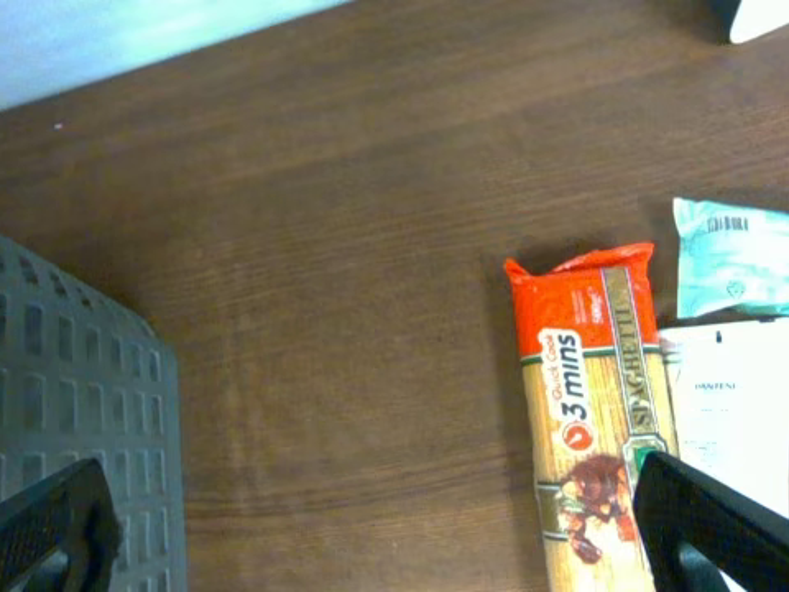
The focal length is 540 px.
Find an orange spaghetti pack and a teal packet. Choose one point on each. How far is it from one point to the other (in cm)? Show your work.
Orange spaghetti pack: pixel (592, 362), depth ≈ 32.2 cm
Teal packet: pixel (775, 263), depth ≈ 32.0 cm
Difference in the image plane ≈ 12.6 cm
Depth difference = 32.2 - 32.0 = 0.2 cm
Total distance = √(difference in the image plane² + depth difference²) = √(12.6² + 0.2²) = 12.6 cm
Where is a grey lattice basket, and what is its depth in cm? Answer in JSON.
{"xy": [15, 375], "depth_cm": 23.2}
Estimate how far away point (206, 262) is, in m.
0.44
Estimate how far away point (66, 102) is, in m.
0.52
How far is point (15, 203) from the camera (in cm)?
49.4
